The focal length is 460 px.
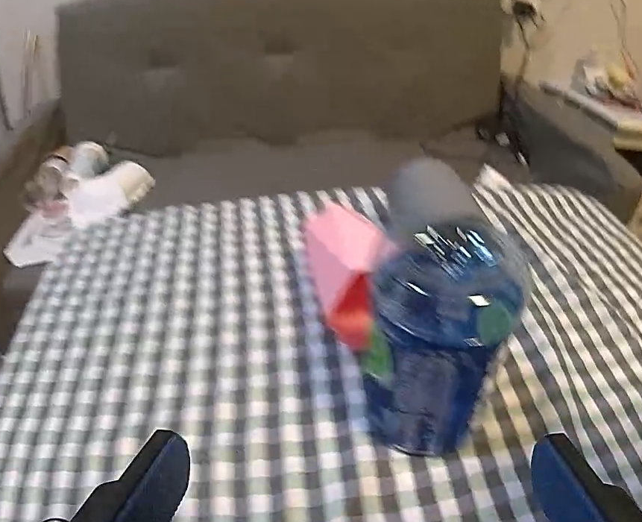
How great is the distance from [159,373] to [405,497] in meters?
0.166

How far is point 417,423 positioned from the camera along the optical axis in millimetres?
205

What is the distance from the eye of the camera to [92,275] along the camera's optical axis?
0.358 m

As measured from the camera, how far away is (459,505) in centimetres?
19.6

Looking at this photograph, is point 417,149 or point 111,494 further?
point 417,149

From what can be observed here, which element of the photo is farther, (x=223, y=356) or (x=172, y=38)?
(x=172, y=38)

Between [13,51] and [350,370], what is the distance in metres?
1.326

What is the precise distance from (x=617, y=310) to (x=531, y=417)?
15.0cm

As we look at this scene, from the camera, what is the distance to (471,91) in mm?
1120

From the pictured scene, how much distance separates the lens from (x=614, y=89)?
44.83 inches

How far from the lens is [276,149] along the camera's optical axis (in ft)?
3.585

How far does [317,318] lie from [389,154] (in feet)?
2.701

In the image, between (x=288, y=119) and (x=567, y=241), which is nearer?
(x=567, y=241)

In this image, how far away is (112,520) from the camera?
71mm

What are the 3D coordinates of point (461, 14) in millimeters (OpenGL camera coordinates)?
(346, 653, -1035)

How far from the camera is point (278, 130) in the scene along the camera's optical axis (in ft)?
3.650

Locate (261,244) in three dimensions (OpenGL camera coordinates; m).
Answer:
(-0.051, 0.014, -0.387)

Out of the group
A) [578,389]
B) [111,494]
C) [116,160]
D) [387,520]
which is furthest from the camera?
[116,160]

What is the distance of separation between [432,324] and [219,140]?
1.031m

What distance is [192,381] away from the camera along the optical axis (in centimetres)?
26.8

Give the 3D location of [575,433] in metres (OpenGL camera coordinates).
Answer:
(0.146, -0.097, -0.222)

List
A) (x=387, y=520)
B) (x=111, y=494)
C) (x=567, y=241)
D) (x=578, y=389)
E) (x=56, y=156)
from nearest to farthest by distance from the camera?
(x=111, y=494), (x=387, y=520), (x=578, y=389), (x=567, y=241), (x=56, y=156)

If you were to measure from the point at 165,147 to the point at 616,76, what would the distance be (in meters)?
1.357
